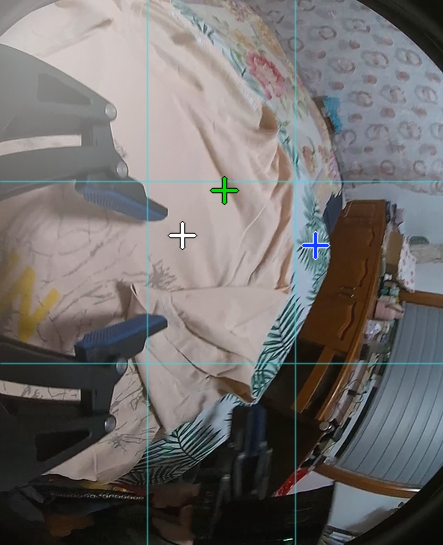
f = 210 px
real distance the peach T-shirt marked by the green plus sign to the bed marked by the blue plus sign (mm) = 189
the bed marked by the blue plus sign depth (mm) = 287
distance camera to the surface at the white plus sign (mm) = 149
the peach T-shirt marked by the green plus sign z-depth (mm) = 166
